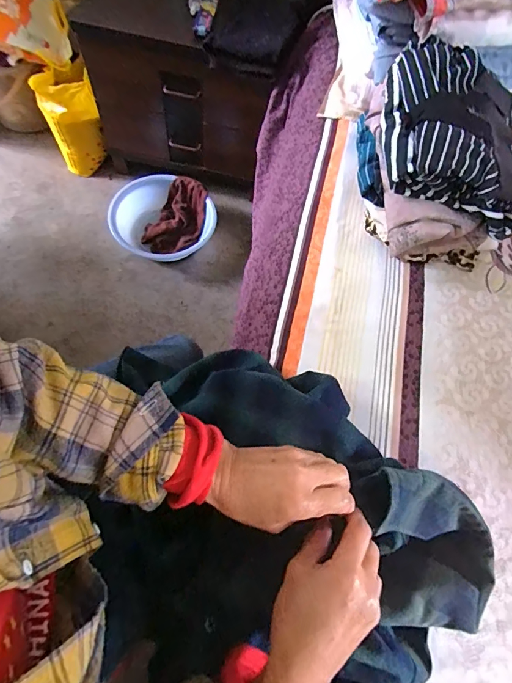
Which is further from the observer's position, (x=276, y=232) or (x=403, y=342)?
(x=276, y=232)

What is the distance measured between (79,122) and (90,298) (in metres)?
0.620

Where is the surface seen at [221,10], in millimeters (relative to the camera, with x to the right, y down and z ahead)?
(-95, -916, 957)

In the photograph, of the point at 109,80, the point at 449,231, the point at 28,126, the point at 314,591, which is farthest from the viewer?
the point at 28,126

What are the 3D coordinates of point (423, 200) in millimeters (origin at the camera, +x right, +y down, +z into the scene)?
(250, -214, 548)

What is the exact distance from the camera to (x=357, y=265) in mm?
624

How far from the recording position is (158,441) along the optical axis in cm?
33.2

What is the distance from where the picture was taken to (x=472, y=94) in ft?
1.775

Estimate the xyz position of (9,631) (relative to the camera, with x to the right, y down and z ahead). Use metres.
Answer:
(-0.163, 0.189, 0.275)

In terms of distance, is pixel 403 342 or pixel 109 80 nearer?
pixel 403 342

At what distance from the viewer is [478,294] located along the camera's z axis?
617 mm

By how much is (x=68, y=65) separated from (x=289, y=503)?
1.445m

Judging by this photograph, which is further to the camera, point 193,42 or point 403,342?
point 193,42

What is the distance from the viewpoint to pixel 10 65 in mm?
1199

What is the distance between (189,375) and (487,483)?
15.94 inches

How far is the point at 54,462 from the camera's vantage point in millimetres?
326

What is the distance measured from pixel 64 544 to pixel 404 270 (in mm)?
572

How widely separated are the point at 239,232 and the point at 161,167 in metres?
0.383

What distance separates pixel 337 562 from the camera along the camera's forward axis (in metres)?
0.321

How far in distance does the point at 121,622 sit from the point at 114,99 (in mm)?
1324

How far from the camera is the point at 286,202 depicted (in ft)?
2.363

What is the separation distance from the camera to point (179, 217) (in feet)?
4.314

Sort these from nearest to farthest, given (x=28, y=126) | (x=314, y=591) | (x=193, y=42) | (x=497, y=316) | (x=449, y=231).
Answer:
(x=314, y=591), (x=449, y=231), (x=497, y=316), (x=193, y=42), (x=28, y=126)
